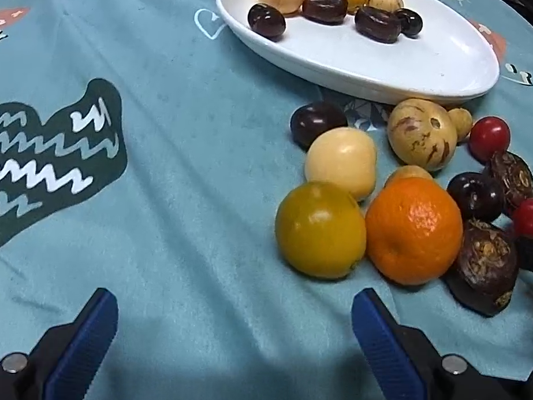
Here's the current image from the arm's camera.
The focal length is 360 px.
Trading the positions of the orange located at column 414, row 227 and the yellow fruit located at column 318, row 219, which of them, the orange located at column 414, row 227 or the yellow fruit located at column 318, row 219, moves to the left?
the orange
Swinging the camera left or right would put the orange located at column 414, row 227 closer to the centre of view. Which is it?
right
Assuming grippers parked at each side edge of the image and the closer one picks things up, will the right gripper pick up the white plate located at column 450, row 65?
yes
